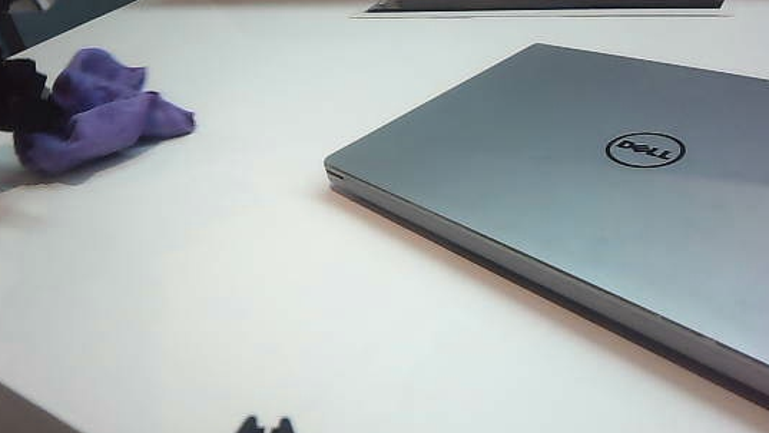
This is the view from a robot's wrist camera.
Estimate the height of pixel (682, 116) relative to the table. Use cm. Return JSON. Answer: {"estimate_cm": 2.1}
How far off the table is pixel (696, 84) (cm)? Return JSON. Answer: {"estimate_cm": 2.0}
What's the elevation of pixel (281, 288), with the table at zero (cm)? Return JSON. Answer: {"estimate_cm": 0.0}
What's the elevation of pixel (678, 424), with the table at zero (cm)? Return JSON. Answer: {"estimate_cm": 0.0}
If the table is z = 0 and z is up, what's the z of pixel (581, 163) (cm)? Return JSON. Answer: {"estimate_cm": 2.1}
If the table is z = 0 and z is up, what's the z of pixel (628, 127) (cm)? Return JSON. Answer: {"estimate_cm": 2.1}
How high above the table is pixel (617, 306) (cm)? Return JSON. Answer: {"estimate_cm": 1.6}
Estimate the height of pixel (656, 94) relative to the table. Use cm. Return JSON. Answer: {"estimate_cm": 2.1}
